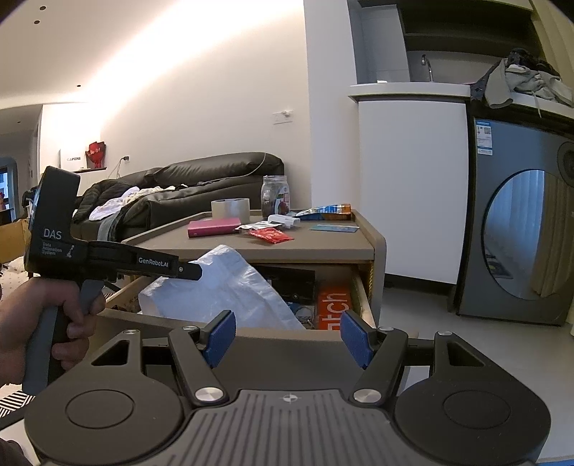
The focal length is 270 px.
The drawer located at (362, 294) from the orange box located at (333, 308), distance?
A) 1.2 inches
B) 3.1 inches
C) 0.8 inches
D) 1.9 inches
D)

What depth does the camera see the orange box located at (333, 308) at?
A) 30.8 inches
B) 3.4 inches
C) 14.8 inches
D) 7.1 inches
C)

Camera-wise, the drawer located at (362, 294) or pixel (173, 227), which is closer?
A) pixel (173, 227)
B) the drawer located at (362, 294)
B)

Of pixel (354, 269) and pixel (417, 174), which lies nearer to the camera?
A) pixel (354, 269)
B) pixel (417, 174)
A)

